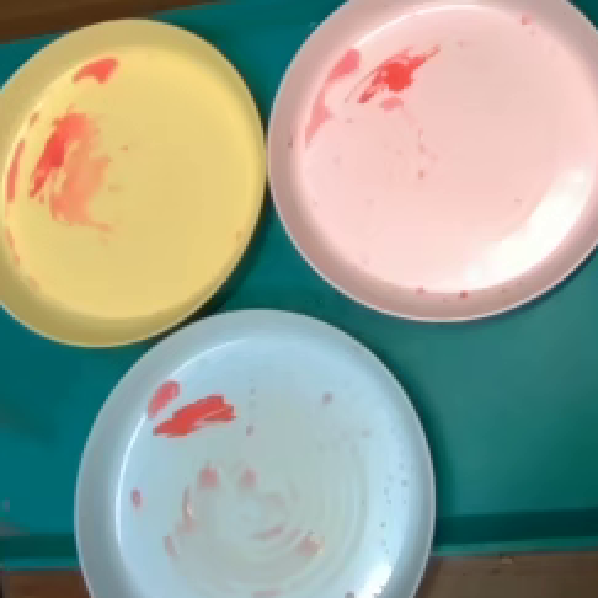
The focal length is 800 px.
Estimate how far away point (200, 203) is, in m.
0.444
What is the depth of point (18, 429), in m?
0.455
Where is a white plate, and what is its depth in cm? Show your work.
Pixel: (254, 490)
Opposite edges: (77, 508), (434, 508)
Apparent span = 434 − 77 = 357 px
Real span ≈ 18.5 cm
Distance = focal length × real span ÷ apparent span = 800 × 18.5 ÷ 357 = 41.5 cm
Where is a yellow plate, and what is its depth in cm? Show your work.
Pixel: (114, 183)
Opposite edges: (114, 23), (114, 343)
Apparent span = 343 − 23 = 320 px
Real span ≈ 18.5 cm
Distance = focal length × real span ÷ apparent span = 800 × 18.5 ÷ 320 = 46.2 cm
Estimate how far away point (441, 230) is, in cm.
41.4
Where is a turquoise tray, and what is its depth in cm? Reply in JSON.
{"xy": [540, 385], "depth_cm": 39.6}
